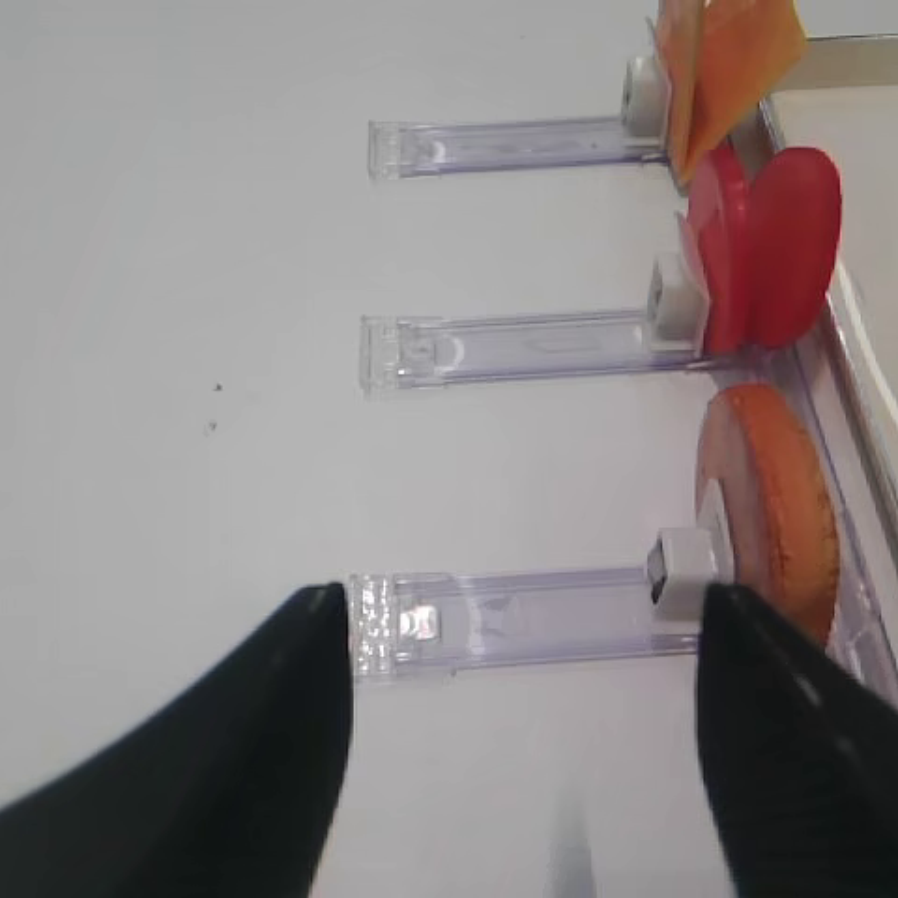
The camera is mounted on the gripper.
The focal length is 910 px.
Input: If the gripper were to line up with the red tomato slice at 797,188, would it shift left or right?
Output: That's right.
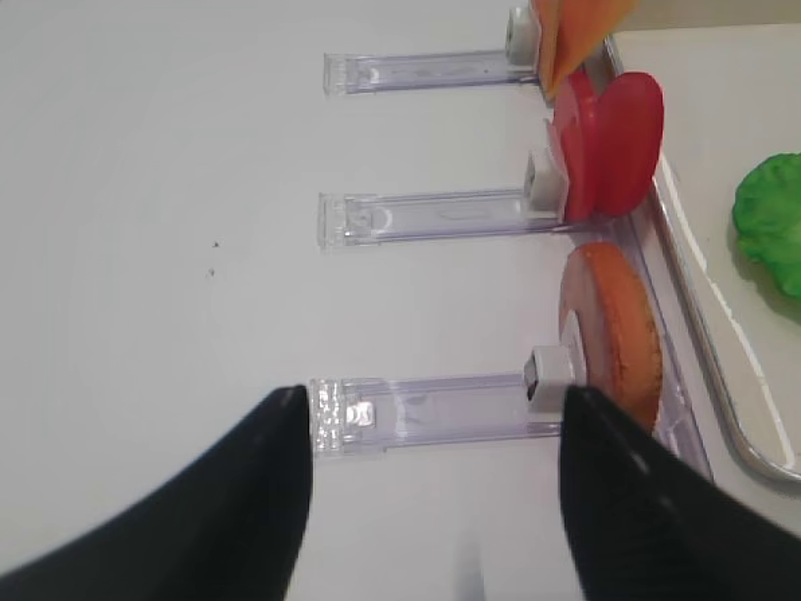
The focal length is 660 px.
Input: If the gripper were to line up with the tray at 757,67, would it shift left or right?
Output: That's right.
